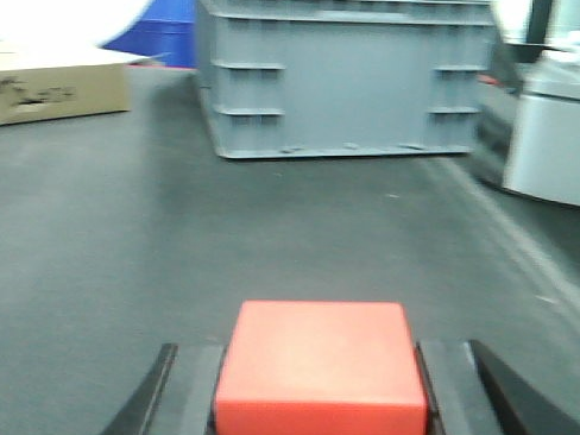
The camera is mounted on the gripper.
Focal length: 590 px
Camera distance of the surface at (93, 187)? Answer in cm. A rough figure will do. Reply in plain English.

I'd say 80 cm.

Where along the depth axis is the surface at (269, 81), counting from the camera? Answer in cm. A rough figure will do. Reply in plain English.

The depth is 81 cm.

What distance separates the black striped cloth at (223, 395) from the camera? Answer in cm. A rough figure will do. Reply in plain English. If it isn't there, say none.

none

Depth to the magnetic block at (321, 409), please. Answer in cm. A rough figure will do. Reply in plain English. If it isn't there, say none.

9 cm or so.

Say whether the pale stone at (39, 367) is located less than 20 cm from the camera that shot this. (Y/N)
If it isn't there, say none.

none

